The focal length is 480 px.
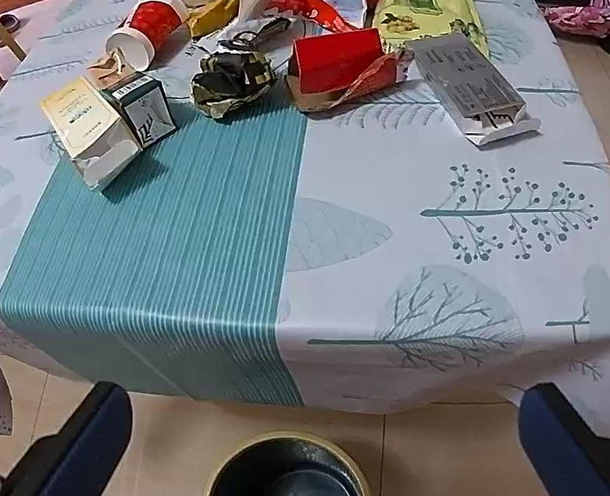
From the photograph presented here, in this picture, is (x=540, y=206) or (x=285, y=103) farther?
(x=285, y=103)

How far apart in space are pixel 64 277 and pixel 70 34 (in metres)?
0.402

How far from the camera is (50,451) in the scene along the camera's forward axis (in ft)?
0.260

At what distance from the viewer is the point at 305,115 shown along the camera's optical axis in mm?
376

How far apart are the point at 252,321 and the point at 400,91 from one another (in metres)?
0.231

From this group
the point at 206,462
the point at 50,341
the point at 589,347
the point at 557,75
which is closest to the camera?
the point at 589,347

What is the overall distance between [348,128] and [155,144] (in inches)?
6.38

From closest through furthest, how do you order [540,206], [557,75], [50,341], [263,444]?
[540,206]
[50,341]
[557,75]
[263,444]

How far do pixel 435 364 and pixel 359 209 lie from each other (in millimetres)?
114

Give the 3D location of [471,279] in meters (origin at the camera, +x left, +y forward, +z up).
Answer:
(-0.102, 0.279, -0.020)

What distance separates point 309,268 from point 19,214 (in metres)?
0.263

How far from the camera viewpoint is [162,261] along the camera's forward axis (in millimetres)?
315

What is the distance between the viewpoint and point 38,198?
36.9 cm

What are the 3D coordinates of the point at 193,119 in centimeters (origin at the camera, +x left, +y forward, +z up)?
(9.7, 39.3, 11.0)

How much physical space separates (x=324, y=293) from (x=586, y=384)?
210mm

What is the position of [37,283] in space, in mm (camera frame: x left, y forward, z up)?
(202, 319, -27)

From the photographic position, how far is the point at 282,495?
0.800 m

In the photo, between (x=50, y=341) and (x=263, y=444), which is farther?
(x=263, y=444)

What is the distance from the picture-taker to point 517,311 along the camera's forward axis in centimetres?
26.3

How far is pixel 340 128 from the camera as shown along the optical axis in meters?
0.363

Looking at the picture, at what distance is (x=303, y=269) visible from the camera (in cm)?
29.8

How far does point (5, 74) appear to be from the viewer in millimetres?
1793
